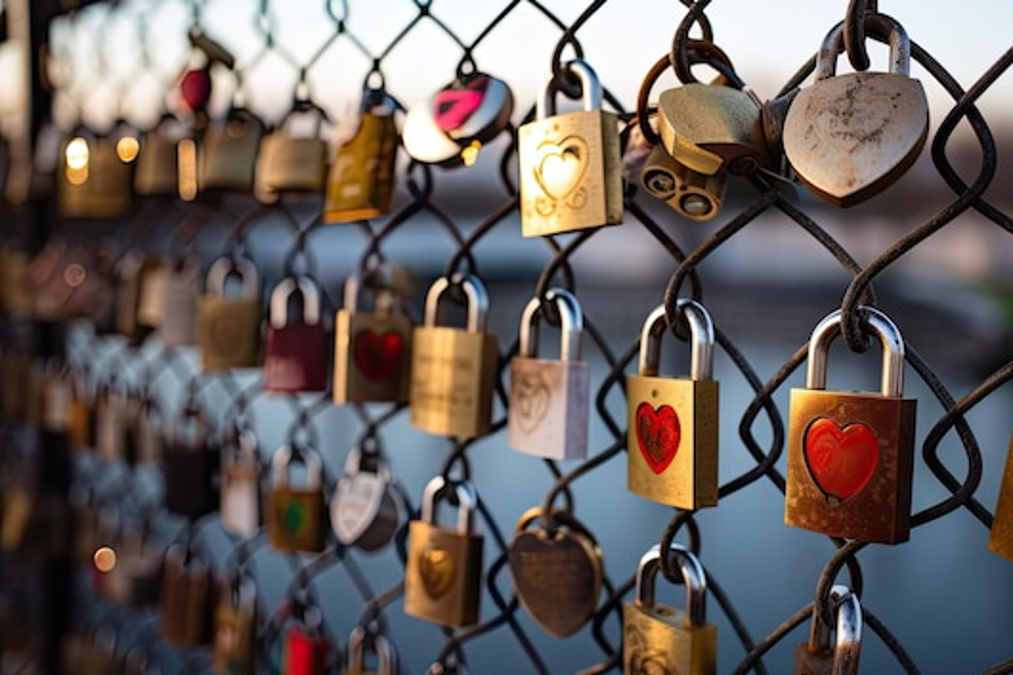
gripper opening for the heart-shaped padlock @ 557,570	2 in
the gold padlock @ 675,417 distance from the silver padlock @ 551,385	3 in
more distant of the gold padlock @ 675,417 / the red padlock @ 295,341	the red padlock
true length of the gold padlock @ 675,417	3 in
